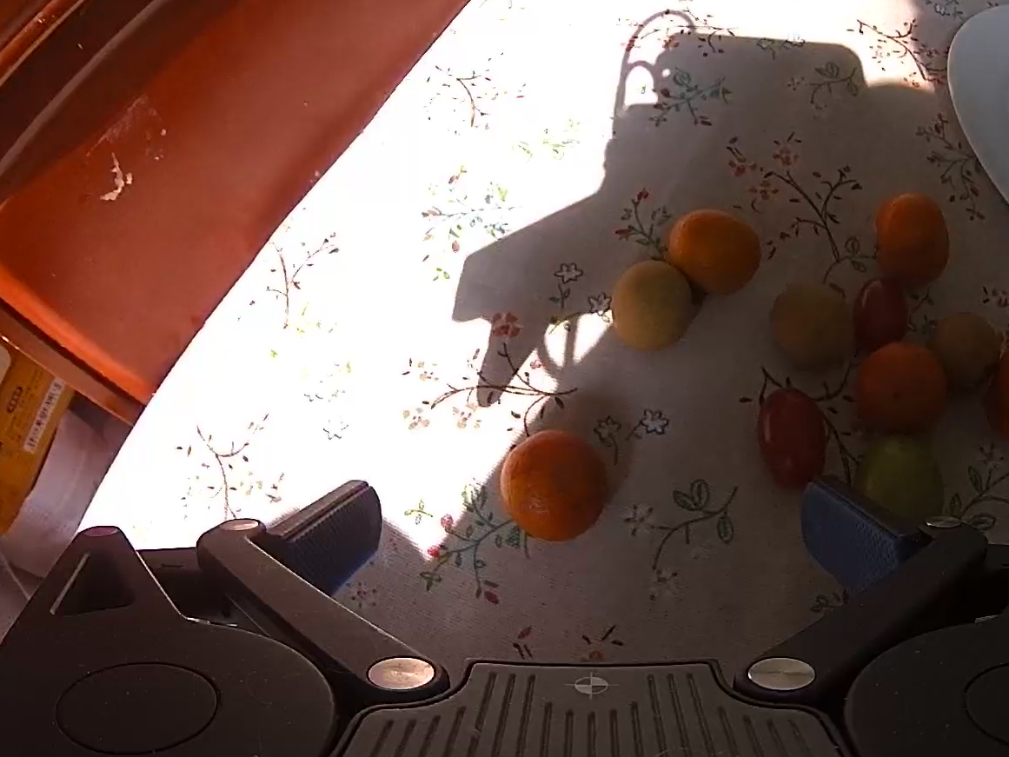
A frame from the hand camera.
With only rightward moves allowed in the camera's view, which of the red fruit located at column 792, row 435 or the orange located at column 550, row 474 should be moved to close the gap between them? The orange
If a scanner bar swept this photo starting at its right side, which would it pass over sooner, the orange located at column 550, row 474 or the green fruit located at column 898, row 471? The green fruit
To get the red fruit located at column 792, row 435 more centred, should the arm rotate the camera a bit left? No
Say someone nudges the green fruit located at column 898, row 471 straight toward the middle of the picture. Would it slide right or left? Left
